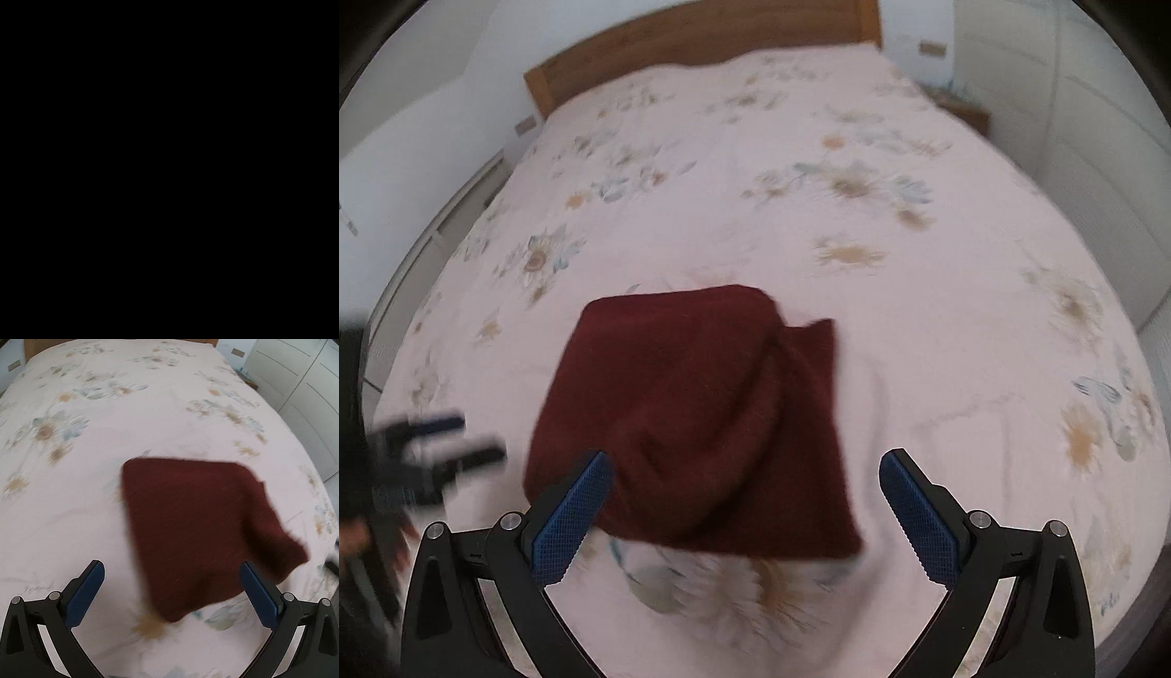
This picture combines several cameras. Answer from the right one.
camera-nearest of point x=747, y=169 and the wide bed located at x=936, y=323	the wide bed located at x=936, y=323
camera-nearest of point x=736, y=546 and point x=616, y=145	point x=736, y=546
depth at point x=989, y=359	255 millimeters
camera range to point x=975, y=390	245 millimeters
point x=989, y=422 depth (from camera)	228 millimeters
